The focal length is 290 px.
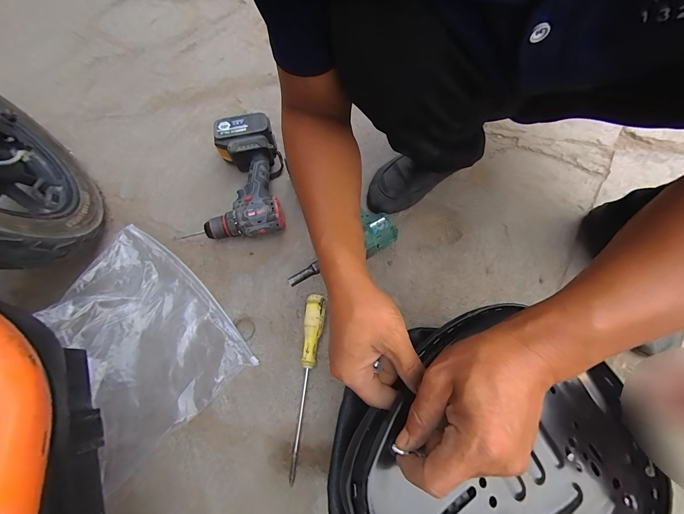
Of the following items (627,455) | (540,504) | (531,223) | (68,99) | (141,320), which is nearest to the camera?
(540,504)

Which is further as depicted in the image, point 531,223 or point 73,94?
point 73,94

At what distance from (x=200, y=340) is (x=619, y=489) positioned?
1.777ft

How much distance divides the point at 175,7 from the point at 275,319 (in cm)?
92.0

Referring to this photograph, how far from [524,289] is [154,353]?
0.620 meters

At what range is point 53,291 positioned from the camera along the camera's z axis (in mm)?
558

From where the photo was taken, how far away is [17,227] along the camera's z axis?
0.384 meters

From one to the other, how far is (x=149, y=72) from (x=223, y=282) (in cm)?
59.1

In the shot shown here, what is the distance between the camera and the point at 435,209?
1.872ft

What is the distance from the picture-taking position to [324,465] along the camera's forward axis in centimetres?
40.8

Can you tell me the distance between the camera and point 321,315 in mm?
468

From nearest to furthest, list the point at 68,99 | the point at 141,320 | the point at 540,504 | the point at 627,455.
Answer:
1. the point at 540,504
2. the point at 627,455
3. the point at 141,320
4. the point at 68,99

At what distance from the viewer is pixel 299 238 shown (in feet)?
1.783

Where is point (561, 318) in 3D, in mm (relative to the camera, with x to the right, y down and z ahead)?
(153, 43, 204)

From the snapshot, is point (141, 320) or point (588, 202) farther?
point (588, 202)

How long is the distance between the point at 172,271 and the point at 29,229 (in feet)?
0.602

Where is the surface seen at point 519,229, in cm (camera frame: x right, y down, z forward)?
(33.6, -5.3, 55.5)

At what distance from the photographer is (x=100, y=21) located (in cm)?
77.6

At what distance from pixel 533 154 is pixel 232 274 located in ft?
2.155

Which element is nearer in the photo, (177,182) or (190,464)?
(190,464)

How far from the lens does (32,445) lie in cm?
20.9

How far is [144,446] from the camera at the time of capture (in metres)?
0.402

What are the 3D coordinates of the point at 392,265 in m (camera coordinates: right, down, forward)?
(0.091, 0.015, 0.526)
